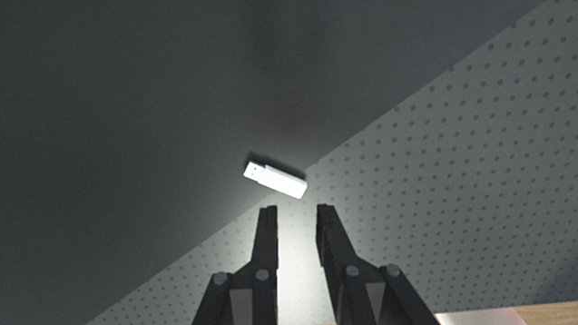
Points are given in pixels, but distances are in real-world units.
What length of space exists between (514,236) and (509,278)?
0.056m

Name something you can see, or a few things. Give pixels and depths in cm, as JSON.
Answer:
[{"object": "plug", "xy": [275, 179], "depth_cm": 20.4}]

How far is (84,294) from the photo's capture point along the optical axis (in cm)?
25.7

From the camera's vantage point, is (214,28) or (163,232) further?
(163,232)

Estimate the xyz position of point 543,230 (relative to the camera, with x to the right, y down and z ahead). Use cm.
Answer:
(23.3, 6.2, 24.5)

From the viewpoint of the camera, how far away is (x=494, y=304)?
286 millimetres

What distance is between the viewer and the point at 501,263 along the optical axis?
0.856 ft

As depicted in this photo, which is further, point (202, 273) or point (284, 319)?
point (284, 319)

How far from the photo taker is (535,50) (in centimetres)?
17.9

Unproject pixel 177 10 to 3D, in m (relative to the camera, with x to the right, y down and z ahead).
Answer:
(-0.068, -0.092, 0.161)

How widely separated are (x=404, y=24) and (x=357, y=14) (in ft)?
0.103

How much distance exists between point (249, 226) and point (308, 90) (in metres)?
0.125

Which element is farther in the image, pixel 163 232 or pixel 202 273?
pixel 202 273

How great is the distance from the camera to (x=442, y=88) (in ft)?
0.614

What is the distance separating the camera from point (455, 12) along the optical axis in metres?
0.167

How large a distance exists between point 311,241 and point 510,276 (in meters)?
0.209

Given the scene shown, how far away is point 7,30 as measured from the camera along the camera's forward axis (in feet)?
0.531

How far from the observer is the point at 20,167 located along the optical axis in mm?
200
